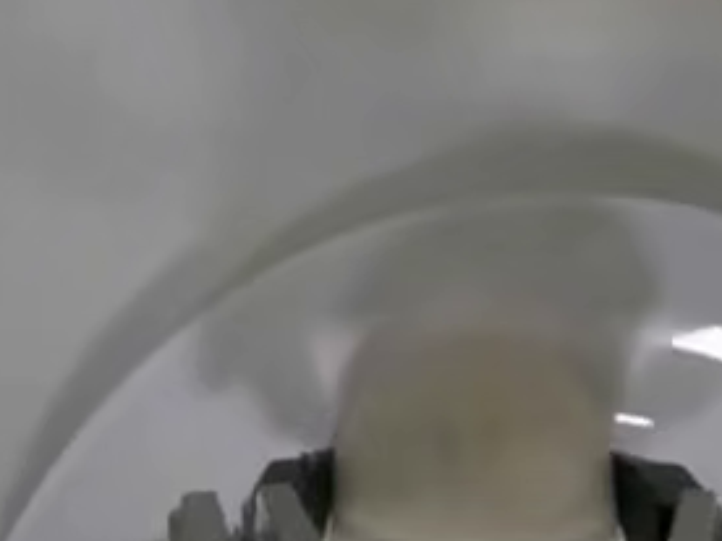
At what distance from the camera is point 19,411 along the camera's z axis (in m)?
0.252

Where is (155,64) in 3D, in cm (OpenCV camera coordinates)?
(-6.0, -6.1, 25.8)

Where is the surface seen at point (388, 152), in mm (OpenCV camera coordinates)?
(9, -34, 252)

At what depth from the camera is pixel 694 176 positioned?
0.246 meters

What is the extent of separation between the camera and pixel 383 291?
0.743 feet

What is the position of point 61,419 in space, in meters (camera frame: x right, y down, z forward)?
(-0.085, 0.042, 0.251)

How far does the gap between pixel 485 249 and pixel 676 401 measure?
0.068 metres

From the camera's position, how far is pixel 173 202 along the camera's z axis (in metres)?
0.254

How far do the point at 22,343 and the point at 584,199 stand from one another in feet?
0.536

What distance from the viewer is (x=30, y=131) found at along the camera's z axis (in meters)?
0.258

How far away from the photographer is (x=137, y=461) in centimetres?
22.8

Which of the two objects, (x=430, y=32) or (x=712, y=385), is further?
(x=430, y=32)

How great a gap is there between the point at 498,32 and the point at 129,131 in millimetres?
113

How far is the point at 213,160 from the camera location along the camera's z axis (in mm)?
255

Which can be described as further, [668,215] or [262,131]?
[262,131]

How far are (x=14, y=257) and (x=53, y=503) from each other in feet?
0.240

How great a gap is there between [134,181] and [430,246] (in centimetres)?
9.2

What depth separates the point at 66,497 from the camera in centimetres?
22.6

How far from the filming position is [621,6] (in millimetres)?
251

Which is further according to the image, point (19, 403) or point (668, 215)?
point (19, 403)

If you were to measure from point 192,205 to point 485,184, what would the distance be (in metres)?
0.086
